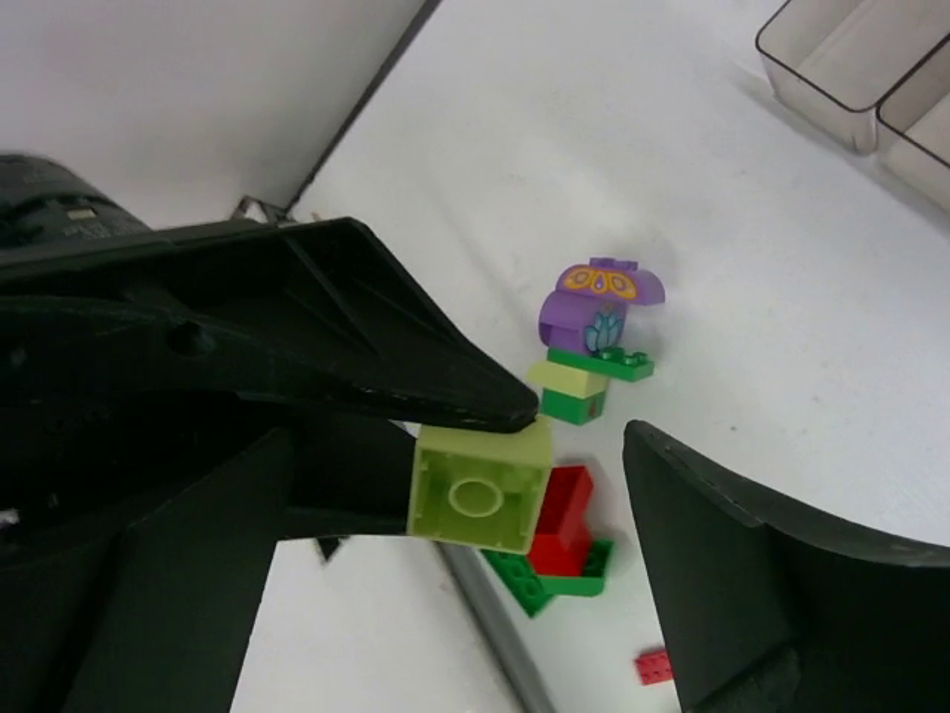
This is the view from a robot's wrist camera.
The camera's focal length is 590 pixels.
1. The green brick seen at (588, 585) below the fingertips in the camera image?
Yes.
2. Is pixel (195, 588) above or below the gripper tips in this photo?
In the photo, pixel (195, 588) is below the gripper tips.
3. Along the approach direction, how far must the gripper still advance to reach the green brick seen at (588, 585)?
1.9 inches along the approach axis.
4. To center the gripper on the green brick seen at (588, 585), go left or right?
Easy: right.
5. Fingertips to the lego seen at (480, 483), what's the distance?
Approximately 0.5 inches.
